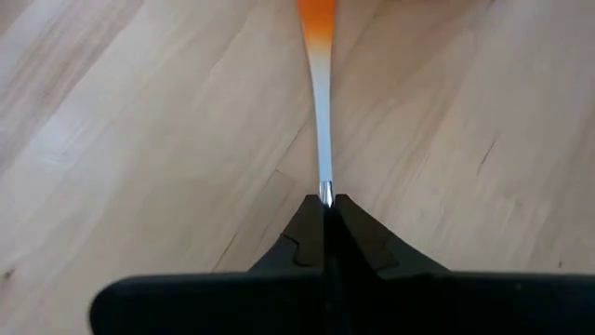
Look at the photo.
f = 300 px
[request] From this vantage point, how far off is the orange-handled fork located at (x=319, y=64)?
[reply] 11.9 cm.
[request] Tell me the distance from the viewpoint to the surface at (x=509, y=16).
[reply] 12.4 cm.
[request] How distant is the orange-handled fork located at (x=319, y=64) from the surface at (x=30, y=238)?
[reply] 12.7 cm.
